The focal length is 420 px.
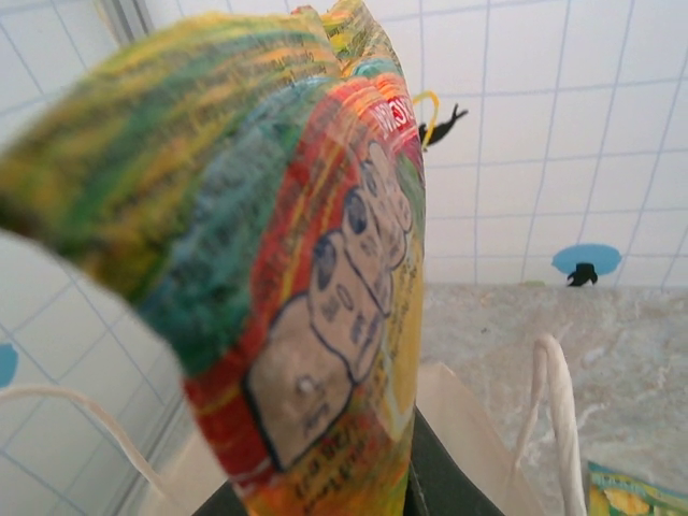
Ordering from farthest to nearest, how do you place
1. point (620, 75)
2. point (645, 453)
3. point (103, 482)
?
1. point (103, 482)
2. point (620, 75)
3. point (645, 453)

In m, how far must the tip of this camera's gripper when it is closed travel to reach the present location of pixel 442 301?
0.55

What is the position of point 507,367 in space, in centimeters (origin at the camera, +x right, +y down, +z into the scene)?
(20.4, 13.2, 51.7)

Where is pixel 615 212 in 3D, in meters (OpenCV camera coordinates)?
(0.362, -0.064, 0.554)

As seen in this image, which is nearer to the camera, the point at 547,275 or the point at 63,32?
the point at 63,32

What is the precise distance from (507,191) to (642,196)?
164mm

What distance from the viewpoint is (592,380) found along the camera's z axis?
48.4 cm

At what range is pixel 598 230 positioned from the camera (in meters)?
0.57

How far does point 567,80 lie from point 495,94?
0.08 m

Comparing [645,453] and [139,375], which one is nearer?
[645,453]

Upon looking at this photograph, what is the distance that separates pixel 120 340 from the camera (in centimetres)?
52.1

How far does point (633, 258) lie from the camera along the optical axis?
1.929ft

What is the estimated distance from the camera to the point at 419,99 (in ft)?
1.70

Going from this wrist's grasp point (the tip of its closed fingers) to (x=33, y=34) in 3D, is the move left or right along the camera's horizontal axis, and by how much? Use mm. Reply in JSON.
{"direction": "left", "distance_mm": 303}

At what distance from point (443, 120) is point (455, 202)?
4.67 inches

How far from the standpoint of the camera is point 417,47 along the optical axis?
1.588ft

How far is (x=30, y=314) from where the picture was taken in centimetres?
40.8

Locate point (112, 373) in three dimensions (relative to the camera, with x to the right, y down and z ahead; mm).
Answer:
(-280, 138, 508)

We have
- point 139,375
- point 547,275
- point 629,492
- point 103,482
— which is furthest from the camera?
point 547,275

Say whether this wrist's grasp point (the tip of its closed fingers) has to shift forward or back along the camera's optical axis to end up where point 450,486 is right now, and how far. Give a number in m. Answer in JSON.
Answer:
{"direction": "back", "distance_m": 0.040}

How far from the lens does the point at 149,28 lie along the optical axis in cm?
51.7

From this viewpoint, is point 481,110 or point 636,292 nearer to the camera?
point 481,110

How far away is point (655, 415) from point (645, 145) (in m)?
0.31

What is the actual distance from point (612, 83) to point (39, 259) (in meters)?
0.64

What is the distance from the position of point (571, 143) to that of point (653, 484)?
37.4 cm

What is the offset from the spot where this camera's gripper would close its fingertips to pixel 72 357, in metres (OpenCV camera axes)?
(-0.295, 0.073, 0.358)

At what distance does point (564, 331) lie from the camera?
1.794ft
